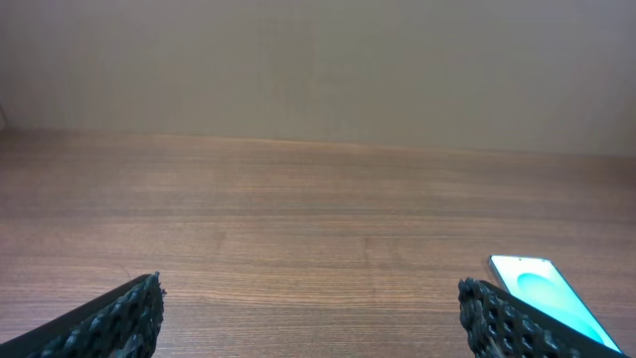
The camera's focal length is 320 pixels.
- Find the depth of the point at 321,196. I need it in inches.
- 18.3 in
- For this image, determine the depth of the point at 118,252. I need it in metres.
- 0.346 m
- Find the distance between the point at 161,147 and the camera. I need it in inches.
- 22.6 in
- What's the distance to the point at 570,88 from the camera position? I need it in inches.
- 23.6 in
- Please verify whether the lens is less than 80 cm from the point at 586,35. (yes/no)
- Yes
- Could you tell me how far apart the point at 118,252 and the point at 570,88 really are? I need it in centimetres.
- 77.8 cm
